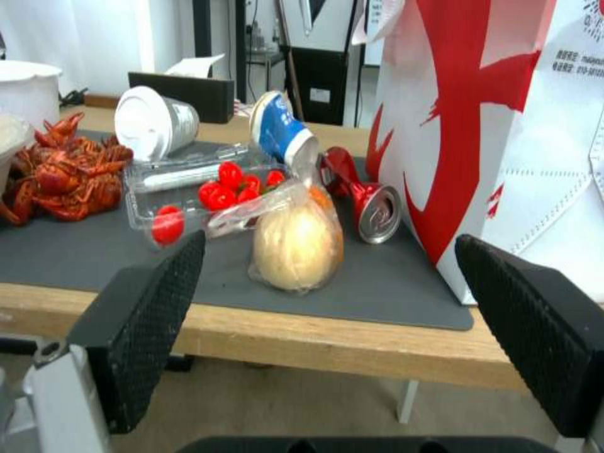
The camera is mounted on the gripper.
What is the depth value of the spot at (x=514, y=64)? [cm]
21.4 centimeters

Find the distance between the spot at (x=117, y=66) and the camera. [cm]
77.0 centimeters

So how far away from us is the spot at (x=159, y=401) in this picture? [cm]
104.4 centimeters

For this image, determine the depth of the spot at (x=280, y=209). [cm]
26.8 centimeters

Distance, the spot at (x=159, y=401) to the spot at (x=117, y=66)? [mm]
809 millimeters

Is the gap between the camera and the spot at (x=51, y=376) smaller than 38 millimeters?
nope

